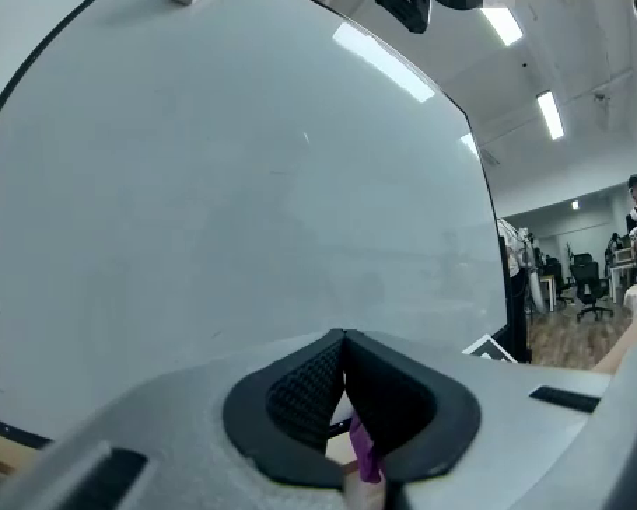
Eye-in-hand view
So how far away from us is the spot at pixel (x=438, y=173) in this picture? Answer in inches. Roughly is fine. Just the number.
17

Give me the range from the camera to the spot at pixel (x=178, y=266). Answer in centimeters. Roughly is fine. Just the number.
19

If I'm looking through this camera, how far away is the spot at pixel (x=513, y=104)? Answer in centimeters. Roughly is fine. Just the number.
199

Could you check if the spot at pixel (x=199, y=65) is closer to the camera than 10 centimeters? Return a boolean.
false

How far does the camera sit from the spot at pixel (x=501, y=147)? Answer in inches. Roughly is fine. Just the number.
120

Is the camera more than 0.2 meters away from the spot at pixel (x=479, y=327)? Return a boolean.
true

